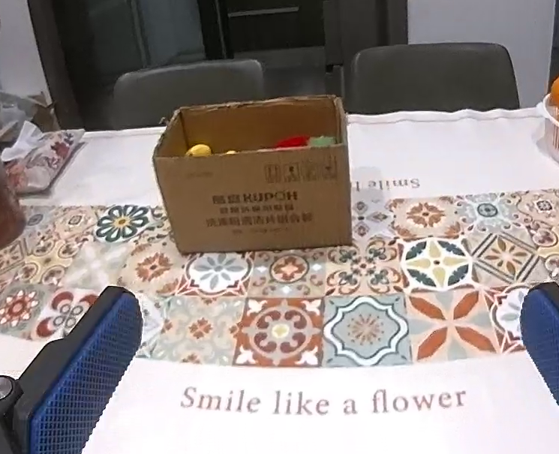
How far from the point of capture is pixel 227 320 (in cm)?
52.8

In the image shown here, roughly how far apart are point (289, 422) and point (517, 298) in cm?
28.9

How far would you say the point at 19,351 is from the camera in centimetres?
50.9

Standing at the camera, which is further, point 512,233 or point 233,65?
point 233,65

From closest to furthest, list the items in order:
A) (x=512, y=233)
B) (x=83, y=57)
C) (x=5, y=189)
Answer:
(x=512, y=233)
(x=5, y=189)
(x=83, y=57)

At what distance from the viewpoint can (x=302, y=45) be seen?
3.532 meters

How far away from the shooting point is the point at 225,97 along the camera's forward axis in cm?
96.0

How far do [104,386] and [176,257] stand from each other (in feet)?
1.767

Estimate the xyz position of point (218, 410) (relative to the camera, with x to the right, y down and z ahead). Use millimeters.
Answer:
(-63, 183, 432)

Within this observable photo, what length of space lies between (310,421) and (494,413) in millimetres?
172

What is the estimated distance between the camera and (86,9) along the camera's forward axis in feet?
5.759

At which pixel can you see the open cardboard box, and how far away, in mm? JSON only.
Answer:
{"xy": [256, 175], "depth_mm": 537}

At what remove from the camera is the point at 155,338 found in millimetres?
515

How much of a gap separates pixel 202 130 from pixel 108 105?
160.6 cm

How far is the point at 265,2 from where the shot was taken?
3363mm

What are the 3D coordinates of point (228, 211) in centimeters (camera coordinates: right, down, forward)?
(-6.3, -1.8, 57.4)

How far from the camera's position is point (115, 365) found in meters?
0.103

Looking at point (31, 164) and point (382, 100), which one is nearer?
point (31, 164)
